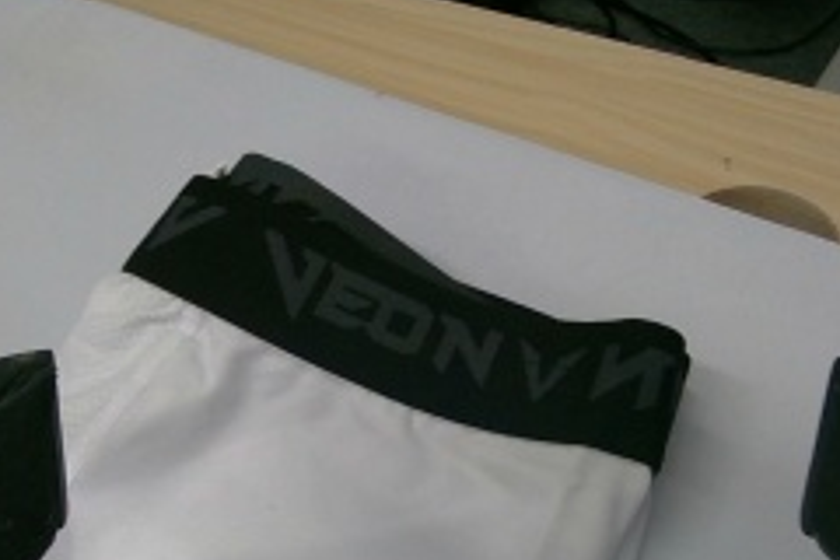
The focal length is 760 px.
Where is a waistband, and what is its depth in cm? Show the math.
Pixel: (260, 246)
Endpoints: (169, 210), (669, 422)
Size in the image = √((669 - 169)² + (422 - 210)²) = 543 px
True size ≈ 14.5 cm
Depth = focal length × true size / size in the image = 760 × 14.5 / 543 = 20.3 cm
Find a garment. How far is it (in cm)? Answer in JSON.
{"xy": [365, 446], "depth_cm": 19.5}
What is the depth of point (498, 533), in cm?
18.2
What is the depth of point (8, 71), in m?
0.38
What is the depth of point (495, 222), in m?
0.25
